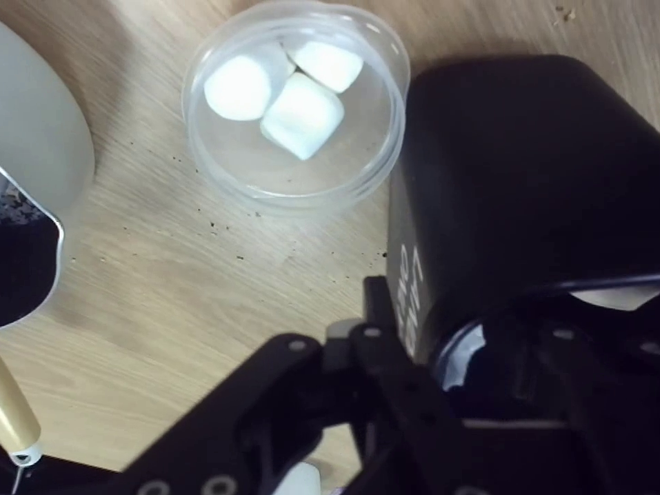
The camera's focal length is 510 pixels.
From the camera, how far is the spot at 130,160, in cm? 29.7 cm
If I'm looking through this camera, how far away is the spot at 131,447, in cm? 59.8 cm
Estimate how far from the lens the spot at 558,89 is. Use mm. 223 mm
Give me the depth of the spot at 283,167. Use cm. 30.5 cm
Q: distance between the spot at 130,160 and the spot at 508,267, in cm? 23.2 cm
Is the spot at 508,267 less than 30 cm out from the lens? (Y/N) Y
